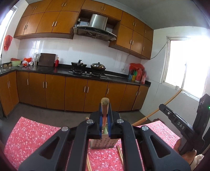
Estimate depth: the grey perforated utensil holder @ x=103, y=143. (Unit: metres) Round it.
It's roughly 0.3 m from the lens.

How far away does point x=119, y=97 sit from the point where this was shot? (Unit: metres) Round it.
About 1.7 m.

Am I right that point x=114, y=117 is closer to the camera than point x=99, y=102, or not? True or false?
true

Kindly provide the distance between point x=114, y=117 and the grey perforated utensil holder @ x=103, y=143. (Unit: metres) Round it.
My estimate is 0.3 m.

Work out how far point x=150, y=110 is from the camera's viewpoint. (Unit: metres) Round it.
1.7 m.

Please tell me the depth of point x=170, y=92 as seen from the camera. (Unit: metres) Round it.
I'd say 1.3 m.

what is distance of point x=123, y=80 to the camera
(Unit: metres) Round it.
Estimated at 1.7 m.

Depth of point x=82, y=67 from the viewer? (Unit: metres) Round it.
That's 1.5 m.

